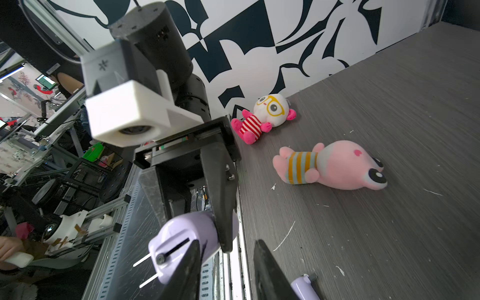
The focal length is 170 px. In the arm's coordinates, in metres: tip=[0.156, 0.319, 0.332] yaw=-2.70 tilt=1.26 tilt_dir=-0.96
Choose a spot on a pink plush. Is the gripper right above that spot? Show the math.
Pink plush: pixel (340, 166)
Spot straight below the gripper: (310, 298)
Gap right in the picture ≈ 0.120 m
Gap up in the picture ≈ 0.176 m
Picture right, in the arm's axes = (cos(yaw), sin(yaw)) = (cos(-2.70), sin(-2.70)) = (-0.904, -0.427)
Picture up, in the arm's axes = (-sin(yaw), cos(yaw)) = (0.427, -0.904)
Move = gap right * picture right + gap up * picture up = 0.120 * (-0.904, -0.427) + 0.176 * (0.427, -0.904) = (-0.033, -0.210) m
New position = tip + move = (0.156, 0.319) + (-0.033, -0.210) = (0.123, 0.109) m
Length of the move = sqrt((-0.033)^2 + (-0.210)^2) = 0.213 m
Lined up (within 0.02 m)? 0.213 >= 0.02, so no
